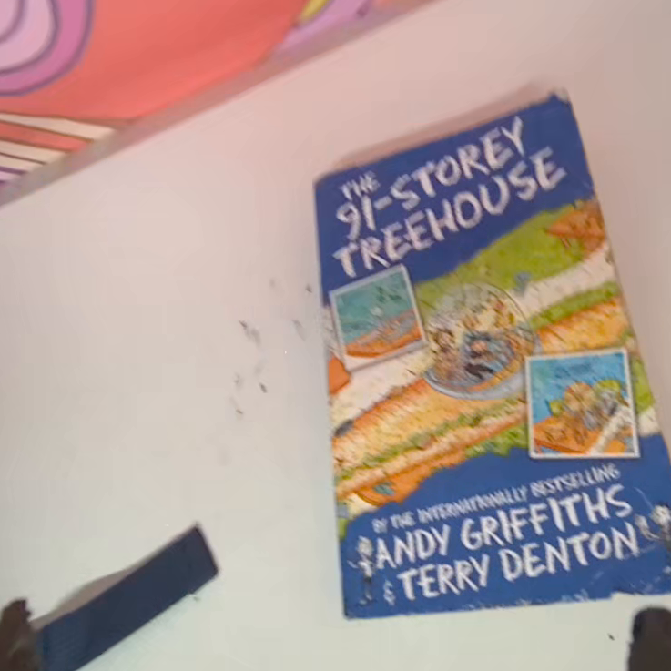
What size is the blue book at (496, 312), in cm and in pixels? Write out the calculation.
Real size: about 20.9 cm
Endpoints: (480, 125), (522, 604)
Size in pixels = sqrt((522 - 480)^2 + (604 - 125)^2) = 481 px
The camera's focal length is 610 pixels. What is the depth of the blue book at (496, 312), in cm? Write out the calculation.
Distance = focal length * real size / size in pixels = 610 * 20.9 / 481 = 26.5 cm
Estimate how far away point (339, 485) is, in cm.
27.0
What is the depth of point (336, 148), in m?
0.383
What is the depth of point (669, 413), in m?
0.273
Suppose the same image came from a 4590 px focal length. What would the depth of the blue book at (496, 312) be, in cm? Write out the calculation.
Distance = focal length * real size / size in pixels = 4590 * 20.9 / 481 = 199.4 cm
